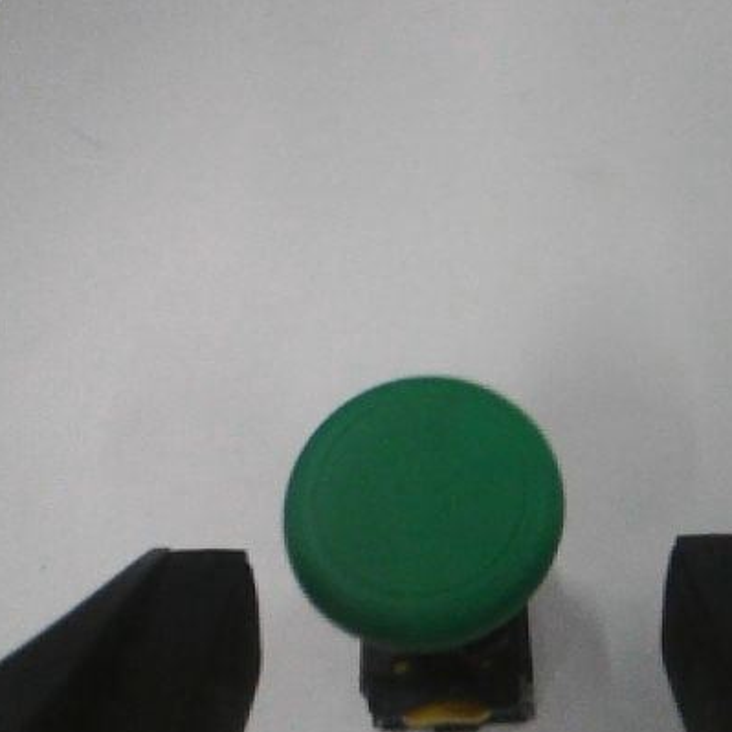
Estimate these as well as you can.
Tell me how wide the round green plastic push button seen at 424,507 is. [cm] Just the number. 4.3
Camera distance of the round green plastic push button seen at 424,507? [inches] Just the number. 5.1
